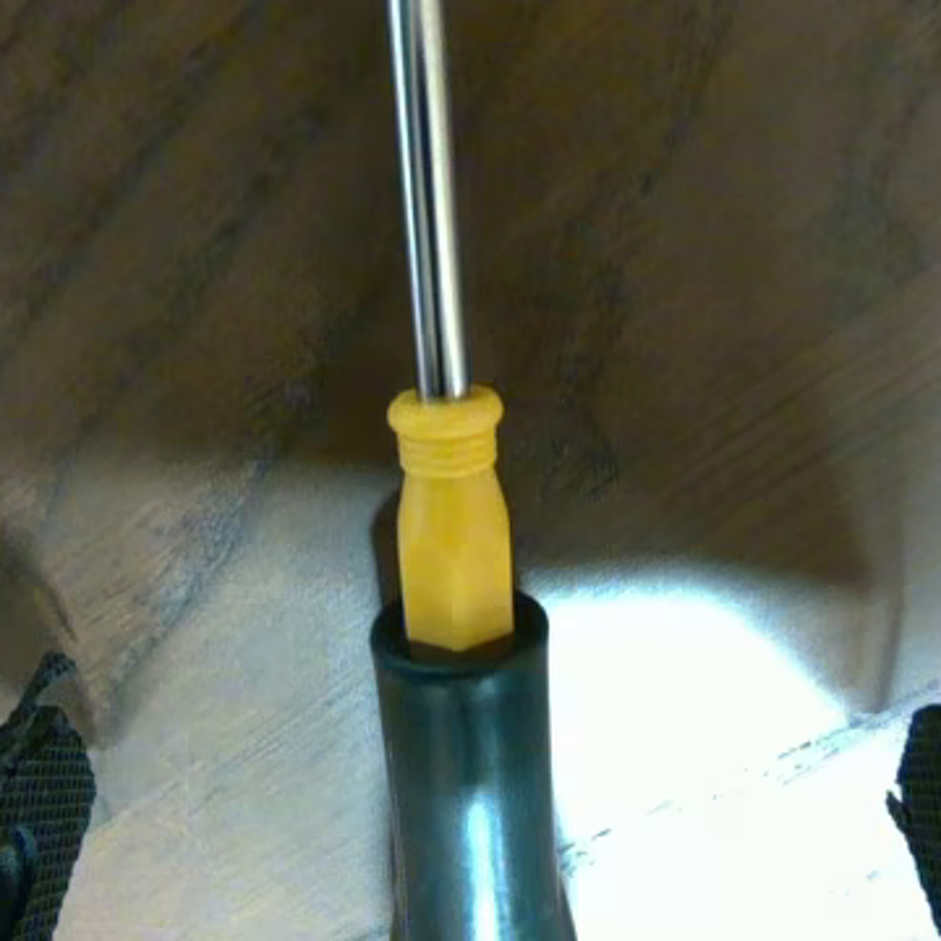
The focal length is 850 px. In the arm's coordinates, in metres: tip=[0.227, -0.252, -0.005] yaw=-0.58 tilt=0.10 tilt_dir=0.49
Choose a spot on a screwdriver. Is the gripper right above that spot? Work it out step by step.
Screwdriver: pixel (461, 636)
Spot straight below the gripper: (484, 778)
Offset right in the image ≈ -0.003 m
Offset up in the image ≈ 0.023 m
Image right, in the arm's axes = (cos(yaw), sin(yaw)) = (cos(-0.58), sin(-0.58)) = (0.836, -0.548)
Image up, in the arm's axes = (-sin(yaw), cos(yaw)) = (0.548, 0.836)
Move = offset right × image right + offset up × image up = -0.003 × (0.836, -0.548) + 0.023 × (0.548, 0.836) = (0.010, 0.021) m
Goal = tip + move = (0.227, -0.252) + (0.010, 0.021) = (0.237, -0.231) m
Distance to move = √(0.010² + 0.021²) = 0.023 m
Lined up (within 0.02 m)? 0.023 ≥ 0.02, so no
